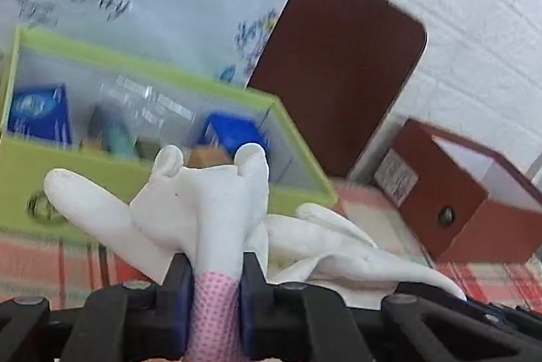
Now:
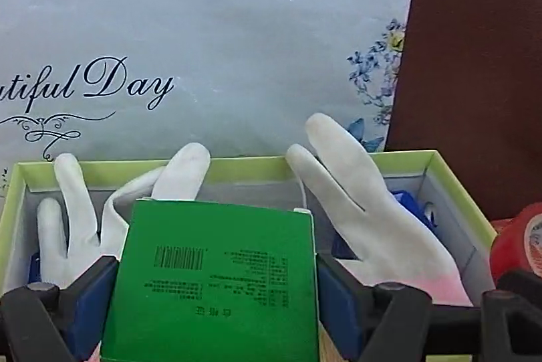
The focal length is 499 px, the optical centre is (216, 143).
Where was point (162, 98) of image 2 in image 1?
[119, 14]
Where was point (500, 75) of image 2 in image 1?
[333, 68]
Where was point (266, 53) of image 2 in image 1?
[190, 6]
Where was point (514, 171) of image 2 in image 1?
[330, 140]
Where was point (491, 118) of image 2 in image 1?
[320, 95]
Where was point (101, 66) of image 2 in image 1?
out of view
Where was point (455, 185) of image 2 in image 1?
[286, 120]
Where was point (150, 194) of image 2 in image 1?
[102, 67]
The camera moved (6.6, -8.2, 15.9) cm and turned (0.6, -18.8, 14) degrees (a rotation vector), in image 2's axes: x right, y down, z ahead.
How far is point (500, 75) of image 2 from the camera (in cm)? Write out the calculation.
Same point in image 1: (333, 68)
Lens distortion: too large to triangulate
Depth by eye ≈ 33.7 cm
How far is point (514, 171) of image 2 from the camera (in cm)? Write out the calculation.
Same point in image 1: (330, 140)
Lens distortion: too large to triangulate
Depth by eye ≈ 38.7 cm
